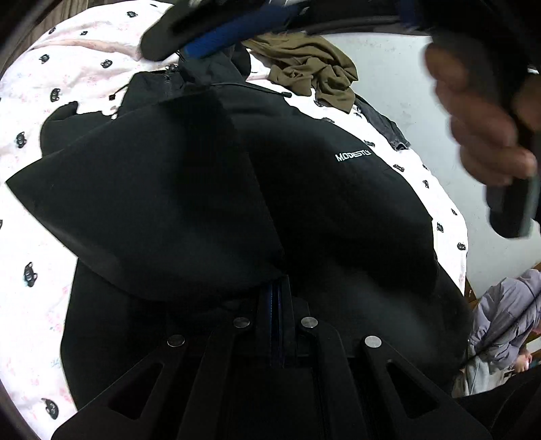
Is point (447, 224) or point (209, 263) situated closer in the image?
point (209, 263)

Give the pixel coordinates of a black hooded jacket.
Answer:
(321, 202)

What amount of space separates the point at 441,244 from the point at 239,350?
461 mm

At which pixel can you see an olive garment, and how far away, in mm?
[304, 68], 431 mm

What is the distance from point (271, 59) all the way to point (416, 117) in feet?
3.38

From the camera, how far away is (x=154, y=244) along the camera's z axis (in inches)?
3.90

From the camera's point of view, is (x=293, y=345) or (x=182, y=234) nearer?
(x=293, y=345)

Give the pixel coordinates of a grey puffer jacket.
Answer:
(500, 321)

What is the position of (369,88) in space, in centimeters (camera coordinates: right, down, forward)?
(66.4, -93.6, 107.1)

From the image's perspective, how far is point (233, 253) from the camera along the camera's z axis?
0.11m

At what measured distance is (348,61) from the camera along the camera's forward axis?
0.48 meters

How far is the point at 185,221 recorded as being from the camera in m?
0.10

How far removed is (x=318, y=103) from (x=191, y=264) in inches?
19.29

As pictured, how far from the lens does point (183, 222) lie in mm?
101

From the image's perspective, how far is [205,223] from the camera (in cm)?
10.3

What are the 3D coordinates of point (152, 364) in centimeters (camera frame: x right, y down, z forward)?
(-4.1, 4.8, 5.2)

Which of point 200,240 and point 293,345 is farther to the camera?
point 200,240

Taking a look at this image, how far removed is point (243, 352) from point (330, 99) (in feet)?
1.84

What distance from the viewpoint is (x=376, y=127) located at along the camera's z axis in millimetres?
479

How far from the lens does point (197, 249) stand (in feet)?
0.34
